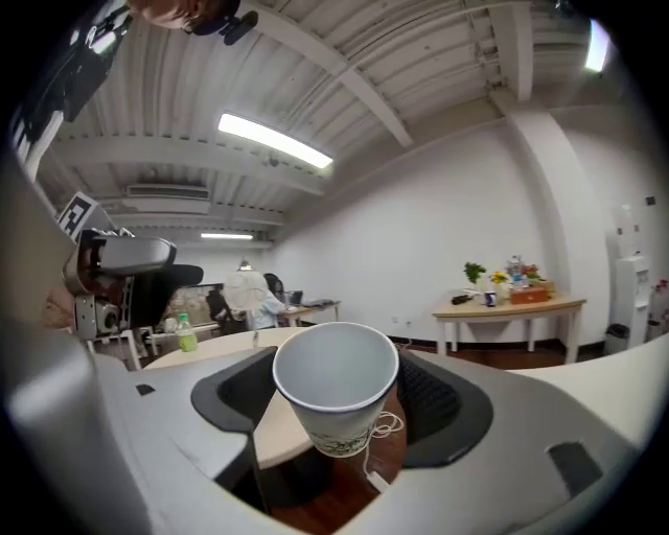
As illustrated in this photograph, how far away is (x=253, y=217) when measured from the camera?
3451 mm

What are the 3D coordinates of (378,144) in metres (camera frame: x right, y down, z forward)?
(0.659, -1.939, 2.017)

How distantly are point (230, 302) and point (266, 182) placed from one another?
119.52 inches

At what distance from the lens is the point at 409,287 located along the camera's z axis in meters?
2.051

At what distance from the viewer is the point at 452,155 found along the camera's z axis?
1.462 meters

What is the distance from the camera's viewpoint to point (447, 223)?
64.64 inches

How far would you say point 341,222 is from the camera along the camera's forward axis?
9.171 feet

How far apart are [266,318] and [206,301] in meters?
3.503

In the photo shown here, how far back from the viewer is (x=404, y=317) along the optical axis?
2.119m

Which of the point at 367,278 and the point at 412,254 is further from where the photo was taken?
the point at 367,278

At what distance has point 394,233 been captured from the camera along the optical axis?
2133mm

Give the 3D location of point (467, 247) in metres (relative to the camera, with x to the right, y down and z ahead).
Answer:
(1.525, -0.270, 1.513)

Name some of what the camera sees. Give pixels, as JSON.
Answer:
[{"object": "white paper cup", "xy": [335, 392]}]

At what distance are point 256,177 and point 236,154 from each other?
1.440 feet

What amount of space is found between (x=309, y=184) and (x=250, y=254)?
11.717 ft

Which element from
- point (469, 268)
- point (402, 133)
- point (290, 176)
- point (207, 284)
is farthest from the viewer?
point (207, 284)

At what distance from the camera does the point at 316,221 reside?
128.62 inches

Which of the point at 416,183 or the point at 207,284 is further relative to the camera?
the point at 207,284
